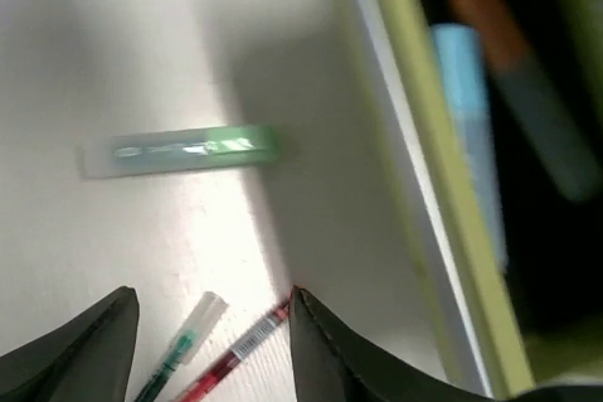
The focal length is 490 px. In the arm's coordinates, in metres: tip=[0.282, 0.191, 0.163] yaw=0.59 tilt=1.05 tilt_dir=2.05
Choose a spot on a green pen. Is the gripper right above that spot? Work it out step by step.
Green pen: pixel (212, 306)
Where the gripper would land: (175, 310)
Offset right in the picture ~ 0.022 m
Offset up in the picture ~ 0.002 m
Picture right, in the arm's axes = (cos(yaw), sin(yaw)) = (cos(0.59), sin(0.59)) = (0.831, 0.556)
Picture up, in the arm's axes = (-sin(yaw), cos(yaw)) = (-0.556, 0.831)
Move = offset right * picture right + offset up * picture up = 0.022 * (0.831, 0.556) + 0.002 * (-0.556, 0.831) = (0.017, 0.014) m
Target = tip + move = (0.282, 0.191) + (0.017, 0.014) = (0.299, 0.205) m
Length of the move = sqrt(0.017**2 + 0.014**2) = 0.022 m
Lined up (within 0.02 m)? 0.022 >= 0.02, so no
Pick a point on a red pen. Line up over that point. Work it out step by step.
Red pen: pixel (264, 327)
Where the gripper would land: (175, 310)
Offset right in the picture ~ 0.052 m
Offset up in the picture ~ -0.010 m
Picture right, in the arm's axes = (cos(yaw), sin(yaw)) = (cos(0.59), sin(0.59)) = (0.831, 0.556)
Picture up, in the arm's axes = (-sin(yaw), cos(yaw)) = (-0.556, 0.831)
Move = offset right * picture right + offset up * picture up = 0.052 * (0.831, 0.556) + (-0.010) * (-0.556, 0.831) = (0.049, 0.021) m
Target = tip + move = (0.282, 0.191) + (0.049, 0.021) = (0.331, 0.212) m
Length of the move = sqrt(0.049**2 + 0.021**2) = 0.053 m
Lined up before the move (within 0.02 m)? 0.053 >= 0.02, so no
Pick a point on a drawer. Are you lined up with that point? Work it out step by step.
Drawer: pixel (550, 316)
Where the gripper would land: (175, 310)
Offset right in the picture ~ 0.179 m
Offset up in the picture ~ -0.003 m
Picture right, in the arm's axes = (cos(yaw), sin(yaw)) = (cos(0.59), sin(0.59)) = (0.831, 0.556)
Picture up, in the arm's axes = (-sin(yaw), cos(yaw)) = (-0.556, 0.831)
Move = offset right * picture right + offset up * picture up = 0.179 * (0.831, 0.556) + (-0.003) * (-0.556, 0.831) = (0.150, 0.097) m
Target = tip + move = (0.282, 0.191) + (0.150, 0.097) = (0.432, 0.288) m
Length of the move = sqrt(0.150**2 + 0.097**2) = 0.179 m
Lined up (within 0.02 m)? 0.179 >= 0.02, so no
